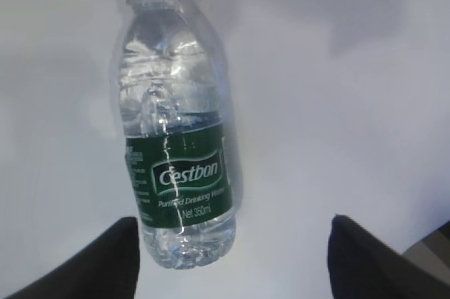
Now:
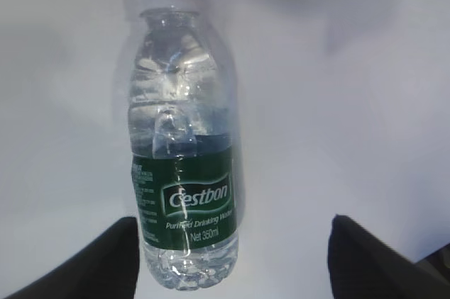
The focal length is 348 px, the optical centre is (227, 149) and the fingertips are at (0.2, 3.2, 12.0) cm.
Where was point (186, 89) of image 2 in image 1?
[172, 69]
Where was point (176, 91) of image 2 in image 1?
[162, 71]
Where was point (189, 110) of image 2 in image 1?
[176, 88]
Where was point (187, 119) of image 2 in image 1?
[174, 97]
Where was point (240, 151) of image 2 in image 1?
[236, 138]
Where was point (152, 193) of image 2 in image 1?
[144, 173]
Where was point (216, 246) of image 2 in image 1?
[209, 224]
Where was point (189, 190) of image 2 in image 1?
[178, 167]
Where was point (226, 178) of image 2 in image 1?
[215, 155]
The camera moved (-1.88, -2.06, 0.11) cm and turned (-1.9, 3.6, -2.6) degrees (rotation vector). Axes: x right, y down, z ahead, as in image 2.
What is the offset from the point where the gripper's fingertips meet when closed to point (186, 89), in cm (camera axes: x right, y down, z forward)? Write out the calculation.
Match in image 1: (172, 69)
Lens distortion: small
Corrected for the turn = (172, 69) rotated by (1.9, -3.6, 2.6) degrees = (153, 53)
Shift in y = 53 - 89 = -36 px
Pixels from centre = 53 - 149 = -96 px
Depth = (focal length * move down - pixels from centre * move ahead) / shift = (348 * (-2.06) - (-96) * 0.11) / (-36) = (-716.88 - (-10.56)) / (-36) = -706.32 / (-36) = 19.6 cm
Right of the camera = (x - centre x) * depth / focal length = (186 - 227) * 19.6 / 348 = -2.3 cm
Down from the camera = (y - centre y) * depth / focal length = (89 - 149) * 19.6 / 348 = -3.4 cm
Offset = (right, down, depth) - fingertips = (-2.3, -3.4, 19.6) - (0.2, 3.2, 12.0) = (-2.5, -6.6, 7.6) cm
Between the fingers? no
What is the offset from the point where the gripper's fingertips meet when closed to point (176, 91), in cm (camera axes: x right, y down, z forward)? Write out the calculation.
Match in image 1: (162, 71)
Lens distortion: small
Corrected for the turn = (162, 71) rotated by (1.9, -3.6, 2.6) degrees = (142, 54)
Shift in y = 54 - 91 = -37 px
Pixels from centre = 54 - 149 = -95 px
Depth = (focal length * move down - pixels from centre * move ahead) / shift = (348 * (-2.06) - (-95) * 0.11) / (-37) = (-716.88 - (-10.45)) / (-37) = -706.43 / (-37) = 19.1 cm
Right of the camera = (x - centre x) * depth / focal length = (176 - 227) * 19.1 / 348 = -2.8 cm
Down from the camera = (y - centre y) * depth / focal length = (91 - 149) * 19.1 / 348 = -3.2 cm
Offset = (right, down, depth) - fingertips = (-2.8, -3.2, 19.1) - (0.2, 3.2, 12.0) = (-3.0, -6.4, 7.1) cm
Between the fingers? no
